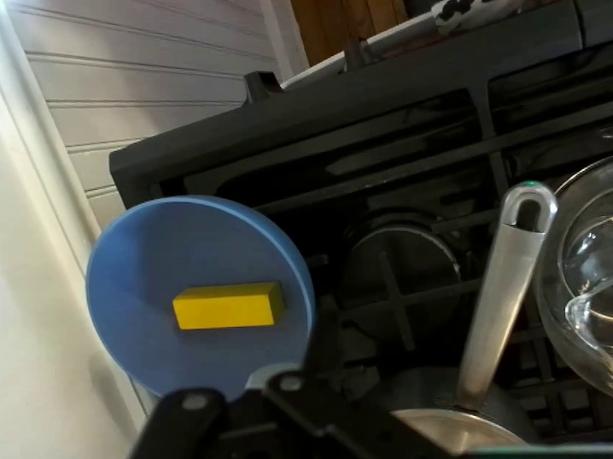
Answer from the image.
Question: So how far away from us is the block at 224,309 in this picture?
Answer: 16.7 in from the camera.

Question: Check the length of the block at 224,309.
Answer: I make the block at 224,309 about 3.5 in.

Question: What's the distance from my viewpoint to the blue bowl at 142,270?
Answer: The depth is 16.9 in.

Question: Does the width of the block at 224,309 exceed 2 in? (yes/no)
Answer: no

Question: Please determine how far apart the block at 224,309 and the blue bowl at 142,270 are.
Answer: approx 2.9 in

